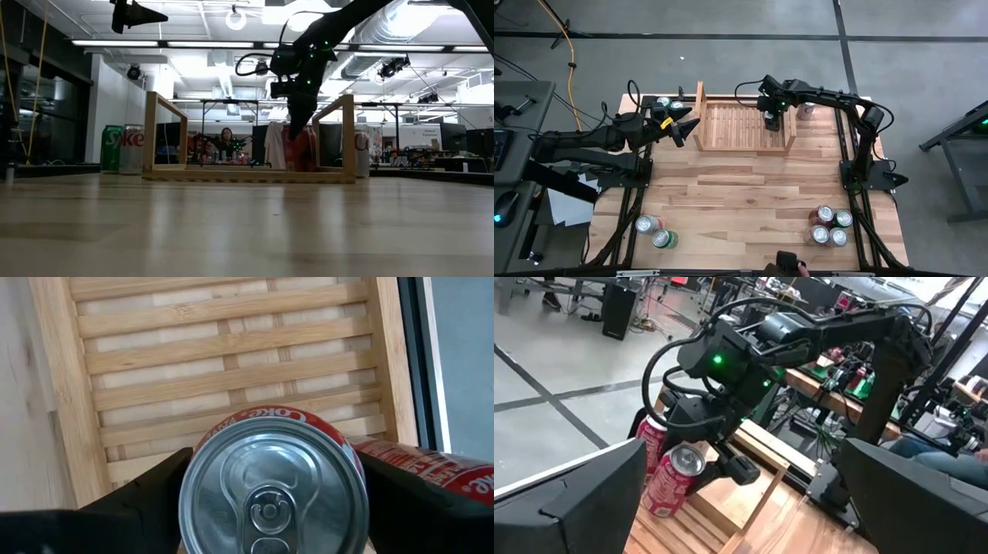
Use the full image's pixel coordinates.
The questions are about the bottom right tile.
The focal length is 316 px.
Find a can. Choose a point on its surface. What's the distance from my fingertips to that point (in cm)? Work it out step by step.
Where the fingertips would meet: at (747, 454), depth ≈ 11.0 cm
Can: at (671, 478), depth ≈ 47.1 cm
Forward = object depth − fingertip depth = 47.1 − 11.0 = 36.1 cm
Right of the fingertips ≈ -7.9 cm
Down from the fingertips ≈ 10.0 cm
Distance = √(forward² + right² + down²) = √(36.1² + (-7.9)² + 10.0²) = 38.3 cm
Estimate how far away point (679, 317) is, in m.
5.470
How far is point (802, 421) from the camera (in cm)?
268.0
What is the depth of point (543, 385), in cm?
220.8
